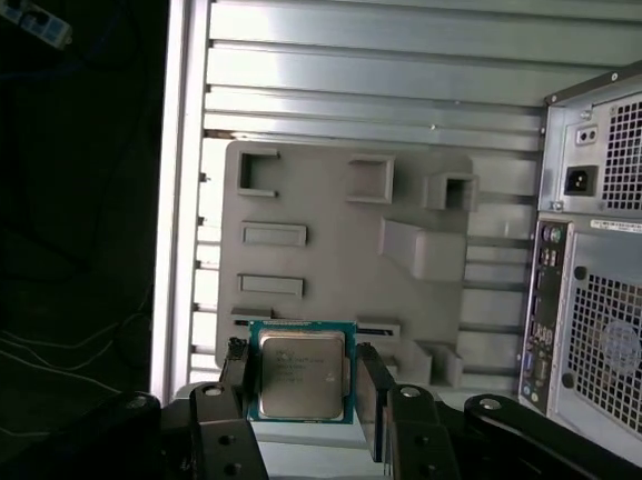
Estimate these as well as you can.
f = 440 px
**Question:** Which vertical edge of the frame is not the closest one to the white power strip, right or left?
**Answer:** Right

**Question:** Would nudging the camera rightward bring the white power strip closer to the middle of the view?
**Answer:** No

